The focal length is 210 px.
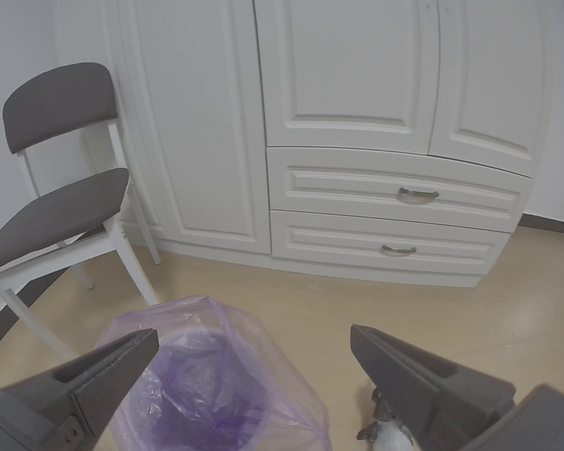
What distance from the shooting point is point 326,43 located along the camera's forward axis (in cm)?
35.9

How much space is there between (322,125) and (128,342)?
1.681 ft

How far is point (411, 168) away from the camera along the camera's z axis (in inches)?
18.68

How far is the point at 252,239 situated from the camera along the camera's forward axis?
694mm

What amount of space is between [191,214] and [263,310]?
40.3 cm

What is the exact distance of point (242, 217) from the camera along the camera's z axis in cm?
65.3

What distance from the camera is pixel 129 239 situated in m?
0.85

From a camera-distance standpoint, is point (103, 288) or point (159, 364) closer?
point (159, 364)

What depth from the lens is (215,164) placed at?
22.19 inches

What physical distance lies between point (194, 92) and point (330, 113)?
0.34 m

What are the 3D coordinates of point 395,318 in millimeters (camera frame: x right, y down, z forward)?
(360, 283, 590)

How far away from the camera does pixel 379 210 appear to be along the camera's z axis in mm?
552

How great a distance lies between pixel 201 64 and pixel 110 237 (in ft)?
1.48

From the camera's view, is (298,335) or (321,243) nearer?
(298,335)

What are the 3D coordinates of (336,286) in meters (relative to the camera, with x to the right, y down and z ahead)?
(0.189, 0.207, 0.706)

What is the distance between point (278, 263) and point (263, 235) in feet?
0.43

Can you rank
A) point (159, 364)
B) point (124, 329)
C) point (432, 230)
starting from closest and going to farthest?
point (124, 329) → point (159, 364) → point (432, 230)

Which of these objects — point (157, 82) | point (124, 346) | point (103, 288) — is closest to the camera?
point (124, 346)

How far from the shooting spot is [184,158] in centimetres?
56.4

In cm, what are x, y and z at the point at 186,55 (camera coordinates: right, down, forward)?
(-22.1, -42.8, 39.7)

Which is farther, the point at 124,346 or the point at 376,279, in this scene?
the point at 376,279

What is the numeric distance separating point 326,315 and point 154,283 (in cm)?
63.2

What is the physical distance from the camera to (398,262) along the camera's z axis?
0.64m
